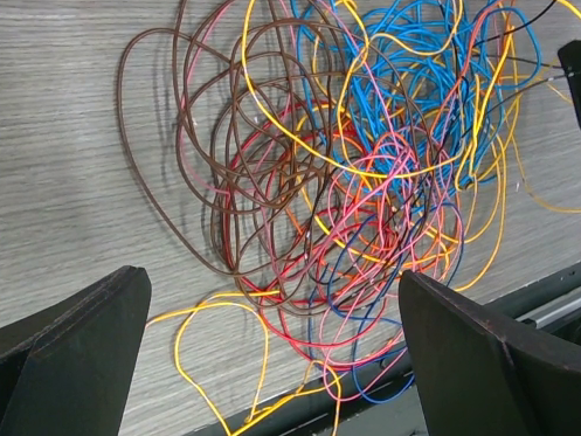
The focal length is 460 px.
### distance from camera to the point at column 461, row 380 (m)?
Roughly 0.10 m.

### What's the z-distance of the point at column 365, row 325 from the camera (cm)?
Roughly 32 cm.

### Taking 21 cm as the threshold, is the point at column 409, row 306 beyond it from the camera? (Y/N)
N.

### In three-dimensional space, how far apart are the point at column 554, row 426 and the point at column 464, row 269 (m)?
Roughly 0.32 m.

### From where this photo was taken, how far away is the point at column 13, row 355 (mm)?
Roughly 76 mm.

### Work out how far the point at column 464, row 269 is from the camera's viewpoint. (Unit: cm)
Roughly 37 cm.

